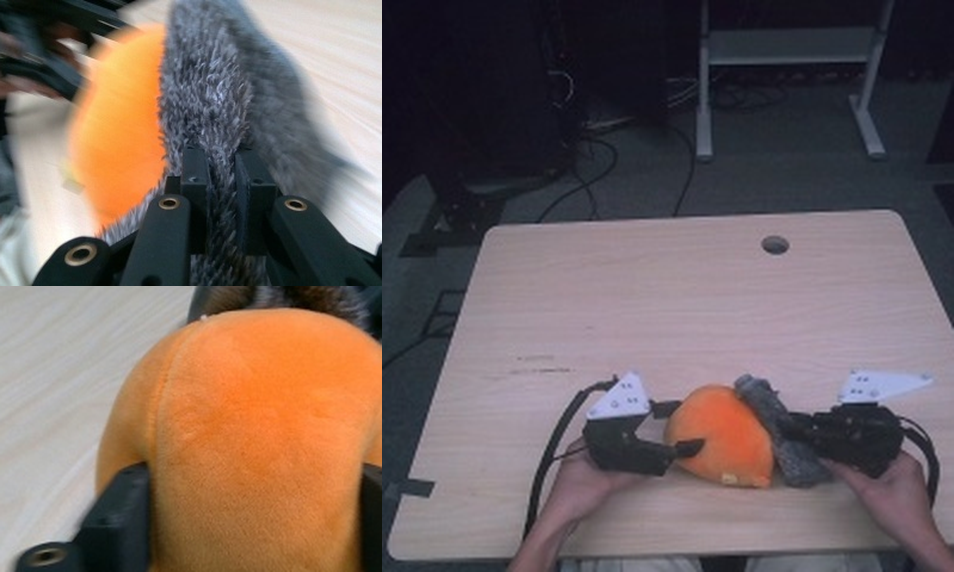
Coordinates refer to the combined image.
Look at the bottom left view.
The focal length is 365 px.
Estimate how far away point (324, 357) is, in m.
0.090
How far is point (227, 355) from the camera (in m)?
0.089
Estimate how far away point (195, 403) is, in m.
0.087
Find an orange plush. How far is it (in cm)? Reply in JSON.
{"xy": [267, 413], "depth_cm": 8.4}
